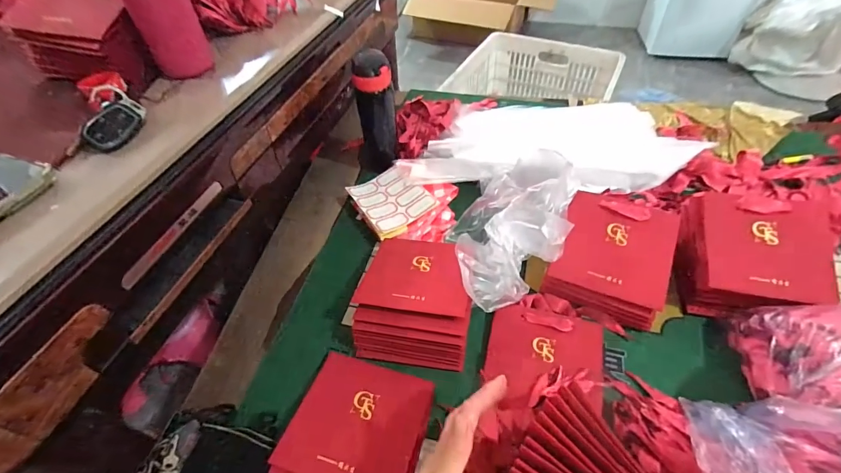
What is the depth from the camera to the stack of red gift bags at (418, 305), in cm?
51.9
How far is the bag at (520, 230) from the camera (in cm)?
55.7
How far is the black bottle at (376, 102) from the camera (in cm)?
66.7
